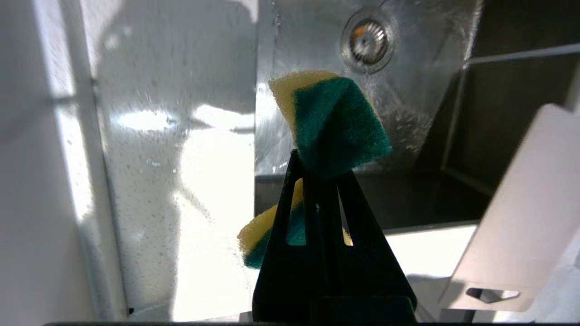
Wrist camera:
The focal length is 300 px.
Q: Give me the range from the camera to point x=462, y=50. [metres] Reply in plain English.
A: Point x=462, y=50 is at a depth of 0.611 metres.
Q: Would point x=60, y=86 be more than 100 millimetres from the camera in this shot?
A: Yes.
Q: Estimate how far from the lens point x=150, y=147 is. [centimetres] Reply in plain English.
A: Point x=150, y=147 sits 30.4 centimetres from the camera.
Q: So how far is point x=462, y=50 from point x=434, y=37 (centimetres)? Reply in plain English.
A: As the crow flies, point x=462, y=50 to point x=434, y=37 is 7.8 centimetres.
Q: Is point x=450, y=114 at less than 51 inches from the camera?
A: Yes.
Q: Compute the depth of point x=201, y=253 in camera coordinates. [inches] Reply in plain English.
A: The range from the camera to point x=201, y=253 is 14.2 inches.
